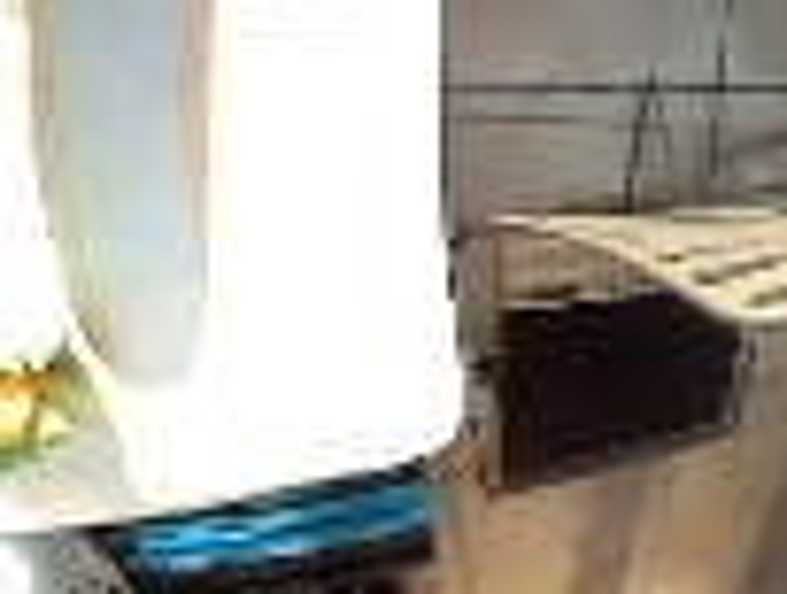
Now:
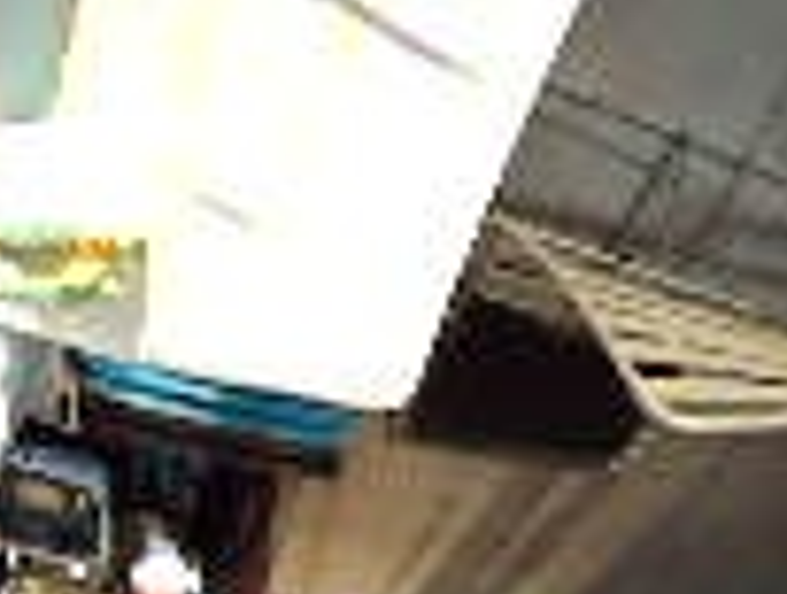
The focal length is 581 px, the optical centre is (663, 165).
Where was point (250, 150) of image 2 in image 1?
[144, 193]
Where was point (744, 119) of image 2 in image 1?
[702, 42]
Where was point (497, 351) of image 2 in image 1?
[560, 355]
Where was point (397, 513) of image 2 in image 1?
[540, 569]
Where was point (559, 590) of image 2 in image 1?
[724, 575]
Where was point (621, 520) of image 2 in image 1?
[753, 483]
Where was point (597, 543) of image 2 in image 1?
[741, 513]
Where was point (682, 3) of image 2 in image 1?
out of view
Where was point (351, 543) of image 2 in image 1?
out of view
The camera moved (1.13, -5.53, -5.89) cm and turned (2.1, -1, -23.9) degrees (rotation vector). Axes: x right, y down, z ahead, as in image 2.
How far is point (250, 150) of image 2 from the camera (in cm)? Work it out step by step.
In image 1: (144, 193)
Lens distortion: too large to triangulate
Depth ≈ 23.5 cm
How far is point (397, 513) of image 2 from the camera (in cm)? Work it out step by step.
In image 1: (540, 569)
Lens distortion: too large to triangulate
Depth ≈ 143.1 cm
